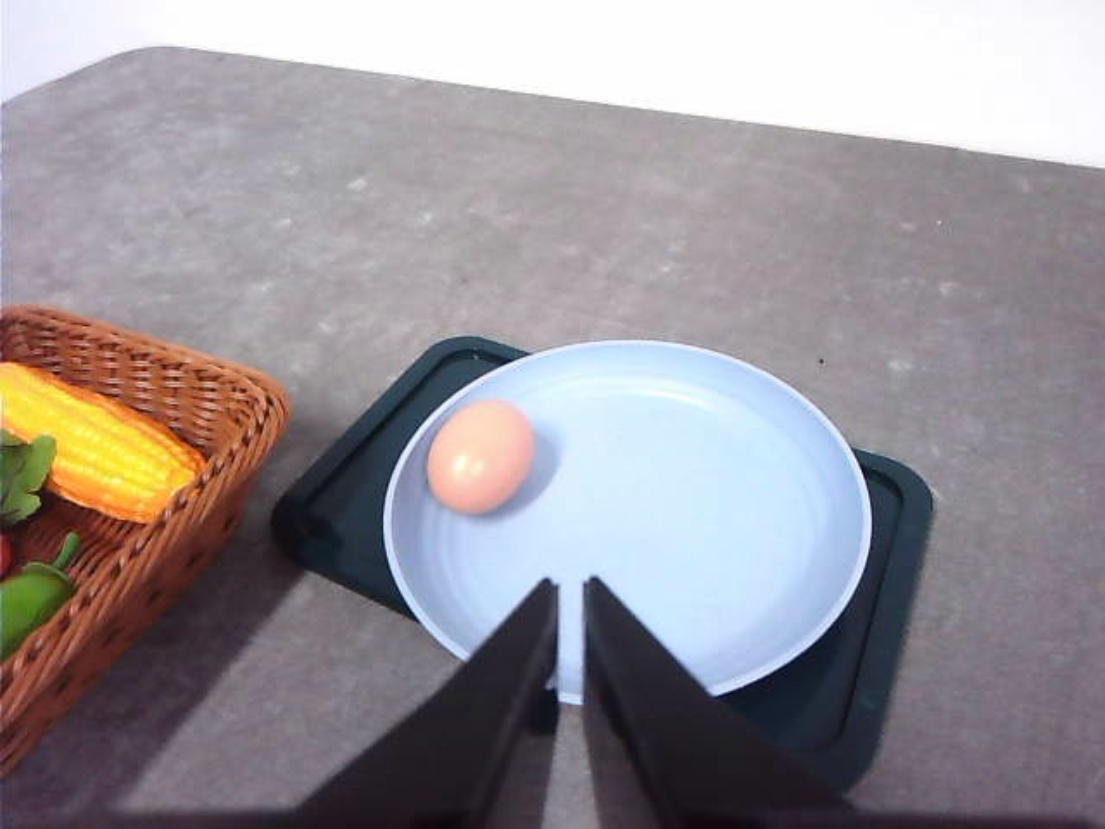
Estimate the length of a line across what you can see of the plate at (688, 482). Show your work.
Physical size ≈ 19.5 cm
Edges: (384, 534), (870, 504)
Size in pixels = √((870 - 384)² + (534 - 504)²) = 487 px
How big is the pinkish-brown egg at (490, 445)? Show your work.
Physical size ≈ 5.2 cm
Edges: (438, 499), (522, 414)
Size in pixels = √((522 - 438)² + (499 - 414)²) = 120 px
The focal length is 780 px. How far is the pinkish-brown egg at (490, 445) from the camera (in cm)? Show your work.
Distance from the camera = focal length · physical size / size in pixels = 780 · 5.2 / 120 = 33.8 cm
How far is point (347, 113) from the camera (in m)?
0.707
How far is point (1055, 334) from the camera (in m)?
0.439
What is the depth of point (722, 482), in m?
0.355
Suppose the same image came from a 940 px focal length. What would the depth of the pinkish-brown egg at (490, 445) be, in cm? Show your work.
Distance from the camera = focal length · physical size / size in pixels = 940 · 5.2 / 120 = 40.7 cm
